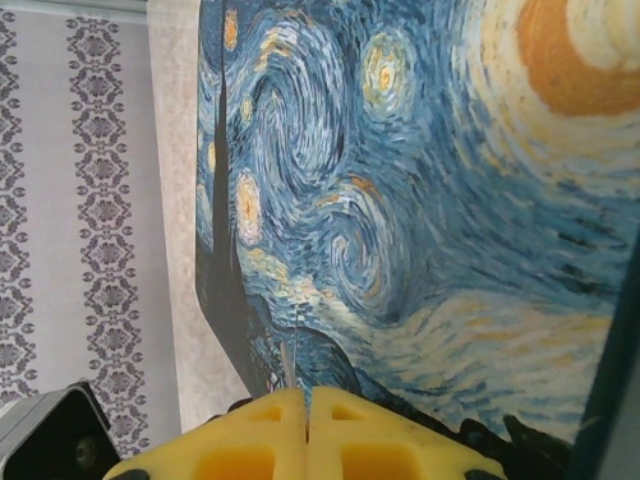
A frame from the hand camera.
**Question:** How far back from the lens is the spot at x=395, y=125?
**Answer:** 8.4 centimeters

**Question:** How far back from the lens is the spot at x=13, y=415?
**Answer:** 17.0 centimeters

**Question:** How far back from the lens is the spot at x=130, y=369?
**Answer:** 69.4 centimeters

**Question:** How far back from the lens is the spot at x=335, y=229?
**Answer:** 10.5 centimeters

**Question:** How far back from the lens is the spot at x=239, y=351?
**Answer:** 16.6 centimeters

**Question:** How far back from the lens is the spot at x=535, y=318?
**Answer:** 6.4 centimeters

